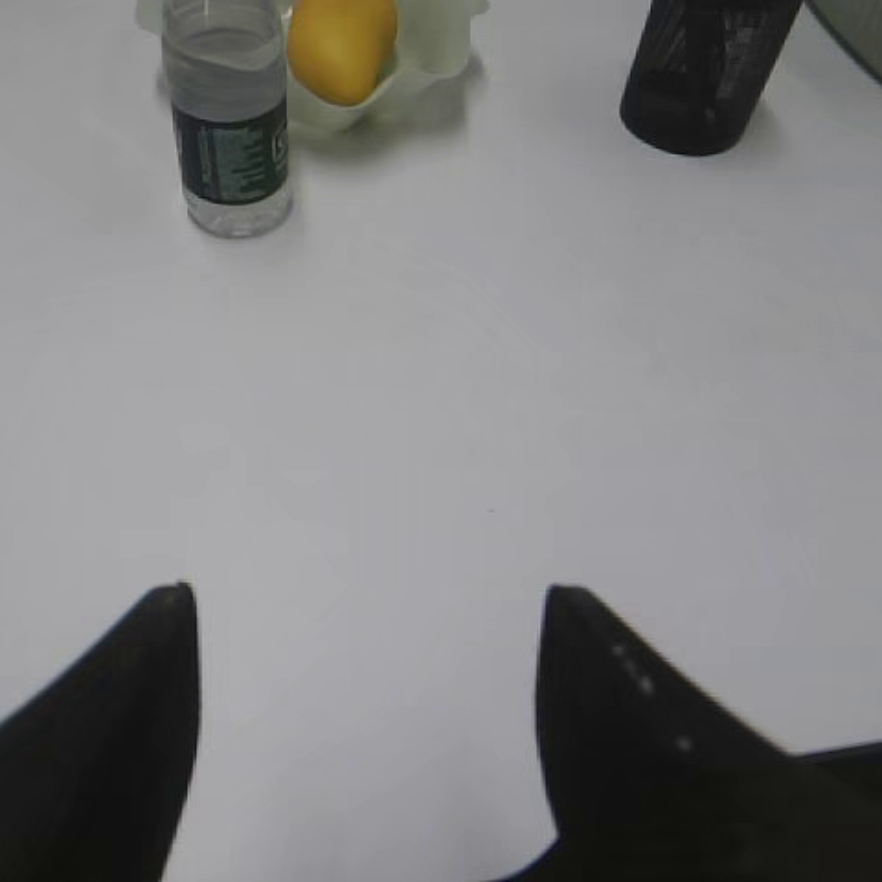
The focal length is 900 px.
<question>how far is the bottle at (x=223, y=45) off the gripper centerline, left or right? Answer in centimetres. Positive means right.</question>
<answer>-6.1</answer>
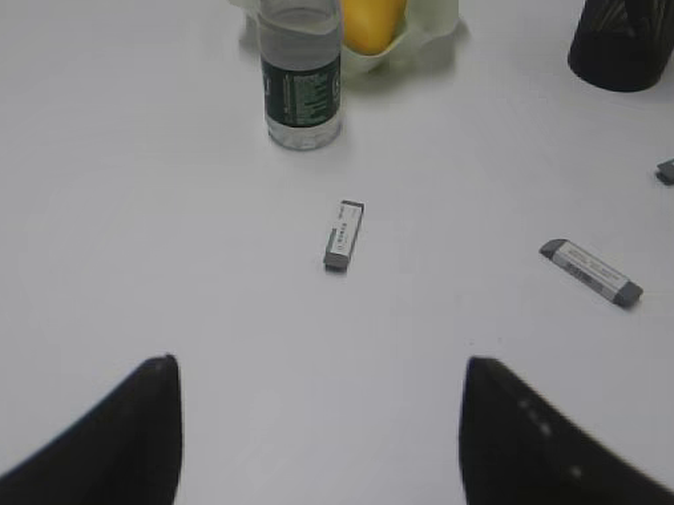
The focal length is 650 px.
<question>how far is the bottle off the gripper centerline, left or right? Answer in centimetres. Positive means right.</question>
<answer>-0.8</answer>
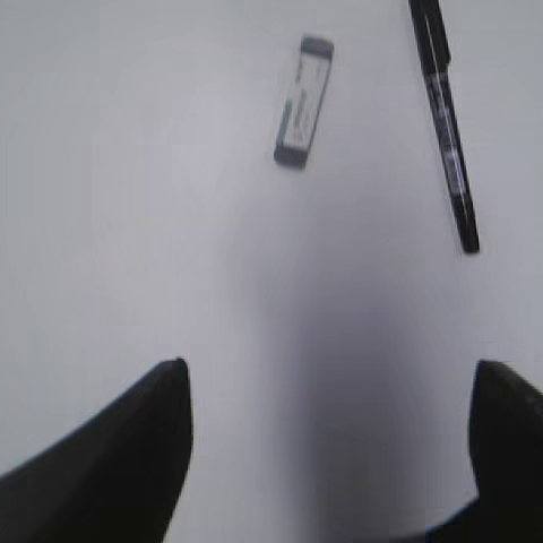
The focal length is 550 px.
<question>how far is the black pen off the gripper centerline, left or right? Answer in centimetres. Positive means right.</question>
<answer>4.8</answer>
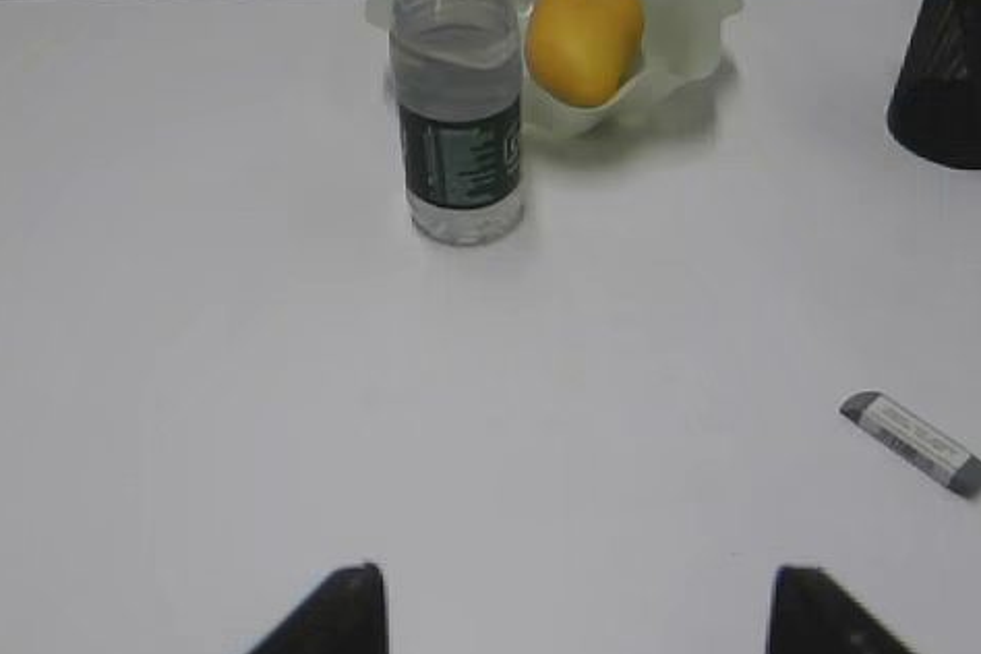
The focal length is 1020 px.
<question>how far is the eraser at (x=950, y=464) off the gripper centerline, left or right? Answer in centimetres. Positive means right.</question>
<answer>15.8</answer>
